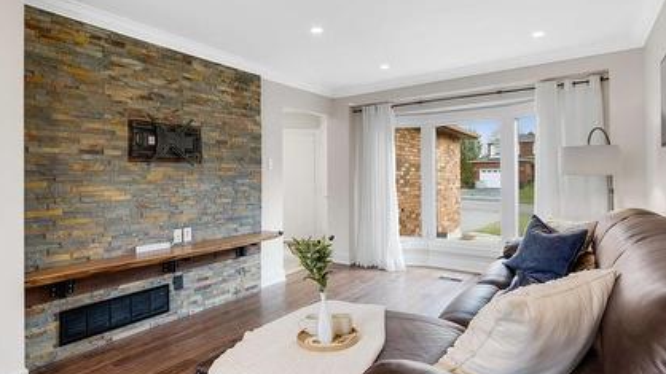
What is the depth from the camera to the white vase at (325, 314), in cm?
166.3
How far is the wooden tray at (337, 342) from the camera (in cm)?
166.2
